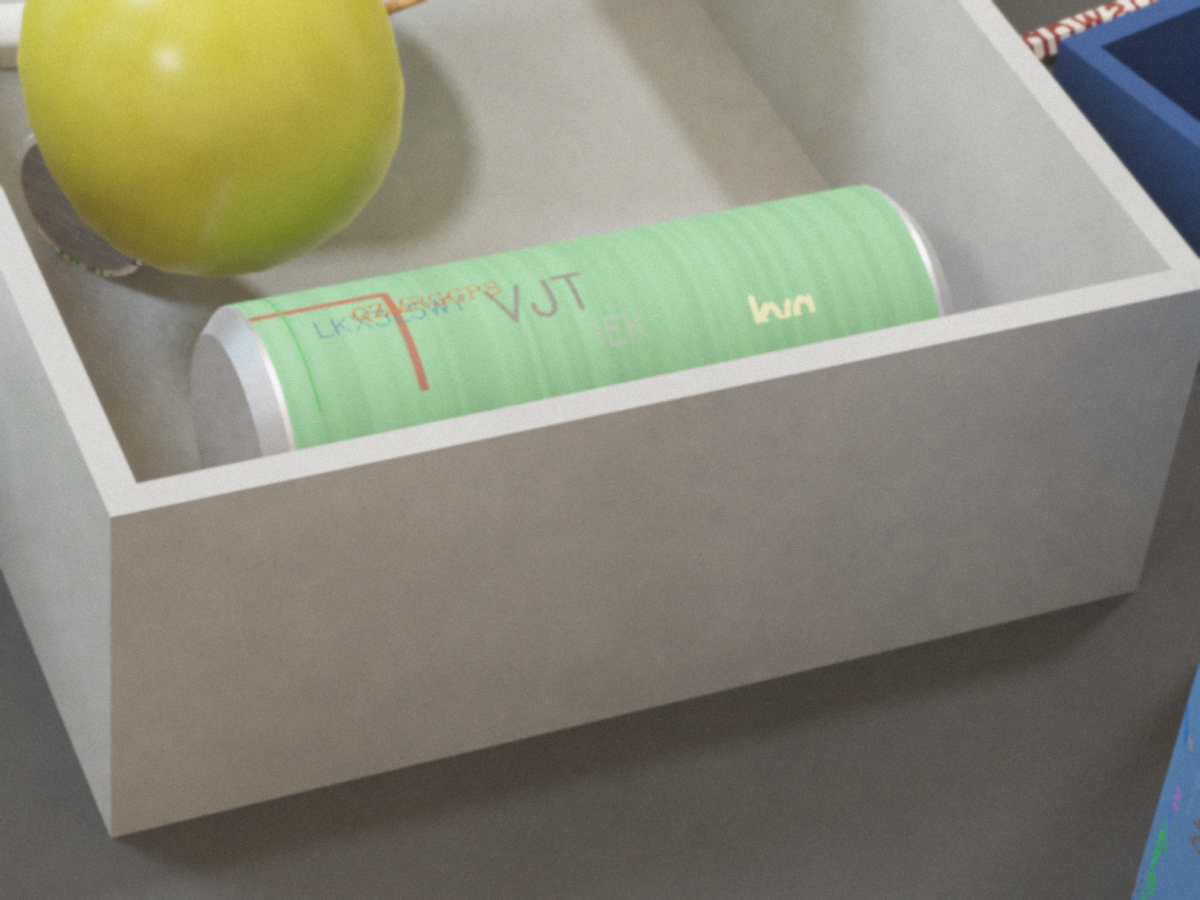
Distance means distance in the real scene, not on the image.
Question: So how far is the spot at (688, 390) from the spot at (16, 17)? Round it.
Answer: About 23 cm.

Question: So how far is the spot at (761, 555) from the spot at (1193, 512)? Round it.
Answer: About 11 cm.

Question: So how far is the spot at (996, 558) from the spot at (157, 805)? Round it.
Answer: About 16 cm.

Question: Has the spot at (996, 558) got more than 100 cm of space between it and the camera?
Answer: no

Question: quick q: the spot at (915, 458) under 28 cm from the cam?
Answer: no

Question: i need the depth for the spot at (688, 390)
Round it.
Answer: I'd say 59 cm.

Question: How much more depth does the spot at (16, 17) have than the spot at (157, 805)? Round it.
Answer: Roughly 15 cm.

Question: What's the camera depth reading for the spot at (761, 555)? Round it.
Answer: Roughly 62 cm from the viewpoint.

